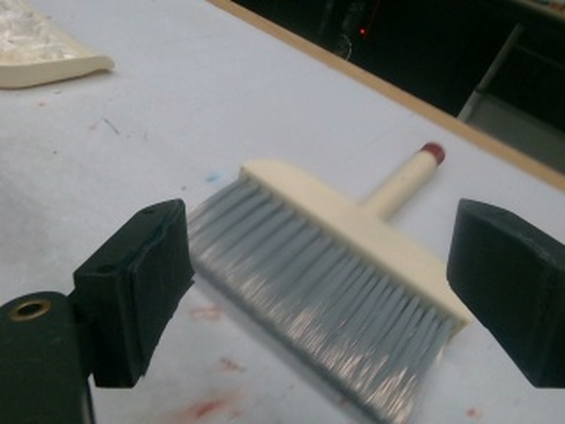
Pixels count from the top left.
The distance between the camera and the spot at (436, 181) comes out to 33 cm.
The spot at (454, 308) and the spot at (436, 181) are 16 cm apart.
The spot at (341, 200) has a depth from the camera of 24 cm.
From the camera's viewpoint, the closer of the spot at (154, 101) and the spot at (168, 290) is the spot at (168, 290).
